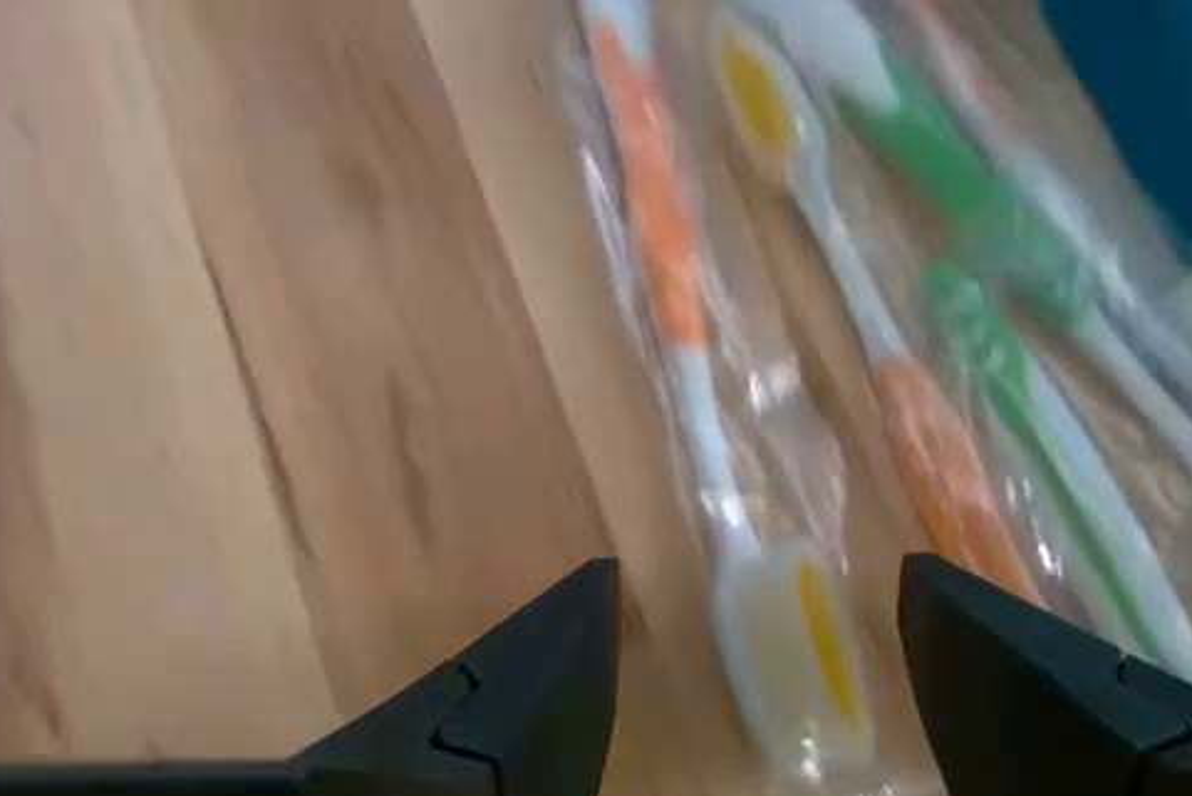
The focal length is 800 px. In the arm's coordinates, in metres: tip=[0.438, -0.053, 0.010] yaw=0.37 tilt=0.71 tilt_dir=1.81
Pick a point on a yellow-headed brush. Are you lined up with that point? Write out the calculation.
Yellow-headed brush: pixel (811, 641)
Going straight down, the gripper lands at: (760, 593)
Gap right in the picture ≈ 0.008 m
Gap up in the picture ≈ -0.006 m
Picture right, in the arm's axes = (cos(yaw), sin(yaw)) = (cos(0.37), sin(0.37)) = (0.932, 0.362)
Picture up, in the arm's axes = (-sin(yaw), cos(yaw)) = (-0.362, 0.932)
Move = gap right × picture right + gap up × picture up = 0.008 × (0.932, 0.362) + (-0.006) × (-0.362, 0.932) = (0.010, -0.003) m
New position = tip + move = (0.438, -0.053) + (0.010, -0.003) = (0.448, -0.056) m
Length of the move = √(0.010² + (-0.003)²) = 0.010 m
Lined up (within 0.02 m)? 0.010 < 0.02, so yes
